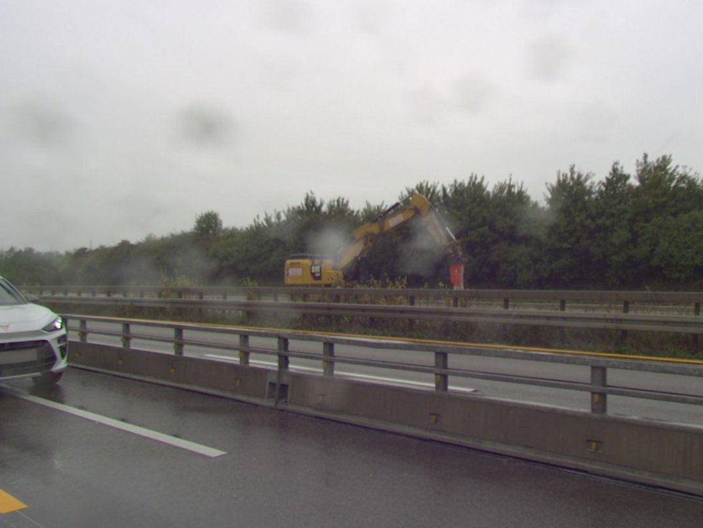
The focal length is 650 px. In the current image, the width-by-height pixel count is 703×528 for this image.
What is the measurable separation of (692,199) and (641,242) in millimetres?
3547

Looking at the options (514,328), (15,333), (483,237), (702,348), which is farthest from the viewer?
(483,237)

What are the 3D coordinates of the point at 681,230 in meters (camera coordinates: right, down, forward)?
(17.84, -1.74, 33.65)

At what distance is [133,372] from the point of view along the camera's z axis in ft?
31.3

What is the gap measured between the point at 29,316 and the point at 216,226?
62.5m

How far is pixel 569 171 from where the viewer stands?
3980cm

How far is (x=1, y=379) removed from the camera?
28.9 feet

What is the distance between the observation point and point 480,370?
9.72 meters

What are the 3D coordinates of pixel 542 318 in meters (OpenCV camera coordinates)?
(3.95, 1.09, 13.07)

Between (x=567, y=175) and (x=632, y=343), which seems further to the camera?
(x=567, y=175)

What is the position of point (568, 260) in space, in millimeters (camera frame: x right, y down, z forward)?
(13153, -197, 38230)

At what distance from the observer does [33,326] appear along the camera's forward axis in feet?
29.6

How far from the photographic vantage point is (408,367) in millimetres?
10456

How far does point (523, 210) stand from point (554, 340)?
3057 centimetres

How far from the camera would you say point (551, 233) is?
39.7 meters

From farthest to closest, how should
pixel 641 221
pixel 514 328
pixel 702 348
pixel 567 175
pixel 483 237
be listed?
pixel 483 237 → pixel 567 175 → pixel 641 221 → pixel 514 328 → pixel 702 348

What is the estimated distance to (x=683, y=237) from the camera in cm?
3367

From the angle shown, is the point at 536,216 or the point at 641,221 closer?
the point at 641,221

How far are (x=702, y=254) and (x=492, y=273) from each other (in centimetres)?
1343

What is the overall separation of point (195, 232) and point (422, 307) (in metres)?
57.1

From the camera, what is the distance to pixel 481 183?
44.8 meters

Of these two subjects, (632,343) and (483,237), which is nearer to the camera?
(632,343)

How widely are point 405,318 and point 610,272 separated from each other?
24379 mm
